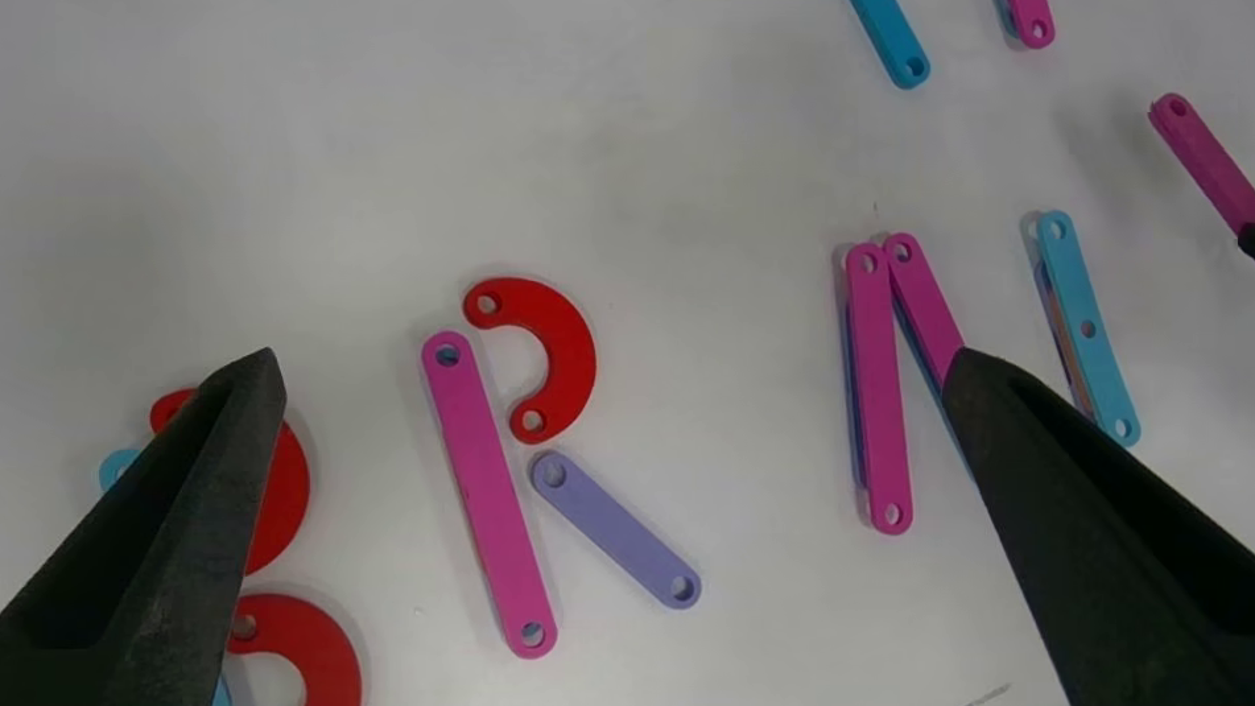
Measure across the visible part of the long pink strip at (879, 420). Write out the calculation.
True size ≈ 13.0 cm
Opposite edges: (863, 244), (890, 533)
Size in pixels = √((890 − 863)² + (533 − 244)²) = 290 px
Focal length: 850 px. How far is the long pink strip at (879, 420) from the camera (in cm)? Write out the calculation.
Depth = focal length × true size / size in pixels = 850 × 13.0 / 290 = 38.1 cm
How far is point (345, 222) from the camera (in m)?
0.339
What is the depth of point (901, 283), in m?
0.385
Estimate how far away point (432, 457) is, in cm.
33.7
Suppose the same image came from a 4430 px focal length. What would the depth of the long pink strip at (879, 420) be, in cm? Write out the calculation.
Depth = focal length × true size / size in pixels = 4430 × 13.0 / 290 = 198.6 cm
